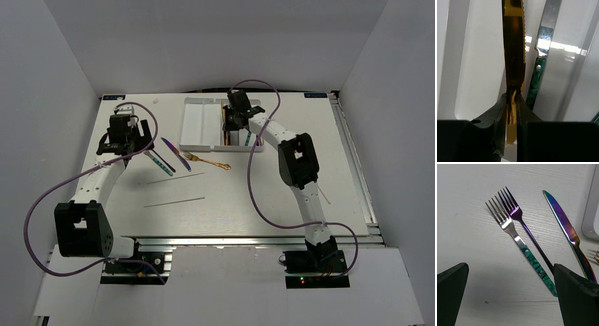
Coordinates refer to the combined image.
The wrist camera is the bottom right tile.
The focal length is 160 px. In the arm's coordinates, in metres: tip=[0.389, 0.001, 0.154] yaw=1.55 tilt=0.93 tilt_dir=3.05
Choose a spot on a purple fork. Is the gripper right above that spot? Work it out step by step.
Purple fork: at (520, 218)
Where the gripper would land: (505, 261)
Gap right in the picture: about 0.025 m
Gap up in the picture: about 0.079 m
Picture right, in the arm's axes = (cos(yaw), sin(yaw)) = (cos(1.55), sin(1.55)) = (0.021, 1.000)
Picture up, in the arm's axes = (-sin(yaw), cos(yaw)) = (-1.000, 0.021)
Move = gap right * picture right + gap up * picture up = 0.025 * (0.021, 1.000) + 0.079 * (-1.000, 0.021) = (-0.078, 0.027) m
Goal = tip + move = (0.389, 0.001) + (-0.078, 0.027) = (0.311, 0.028) m
Distance to move = sqrt((-0.078)^2 + 0.027^2) = 0.083 m
Lined up (within 0.02 m)? 0.083 >= 0.02, so no
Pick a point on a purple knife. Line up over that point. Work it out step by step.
Purple knife: at (567, 226)
Where the gripper would land: (505, 261)
Gap right in the picture: about 0.116 m
Gap up in the picture: about 0.067 m
Picture right, in the arm's axes = (cos(yaw), sin(yaw)) = (cos(1.55), sin(1.55)) = (0.021, 1.000)
Picture up, in the arm's axes = (-sin(yaw), cos(yaw)) = (-1.000, 0.021)
Move = gap right * picture right + gap up * picture up = 0.116 * (0.021, 1.000) + 0.067 * (-1.000, 0.021) = (-0.065, 0.117) m
Goal = tip + move = (0.389, 0.001) + (-0.065, 0.117) = (0.324, 0.118) m
Distance to move = sqrt((-0.065)^2 + 0.117^2) = 0.134 m
Lined up to begin with (within 0.02 m)? 0.134 >= 0.02, so no
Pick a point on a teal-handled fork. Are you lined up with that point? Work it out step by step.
Teal-handled fork: at (528, 256)
Where the gripper would land: (505, 261)
Gap right in the picture: about 0.042 m
Gap up in the picture: about 0.009 m
Picture right, in the arm's axes = (cos(yaw), sin(yaw)) = (cos(1.55), sin(1.55)) = (0.021, 1.000)
Picture up, in the arm's axes = (-sin(yaw), cos(yaw)) = (-1.000, 0.021)
Move = gap right * picture right + gap up * picture up = 0.042 * (0.021, 1.000) + 0.009 * (-1.000, 0.021) = (-0.008, 0.042) m
Goal = tip + move = (0.389, 0.001) + (-0.008, 0.042) = (0.381, 0.043) m
Distance to move = sqrt((-0.008)^2 + 0.042^2) = 0.043 m
Lined up (within 0.02 m)? 0.043 >= 0.02, so no
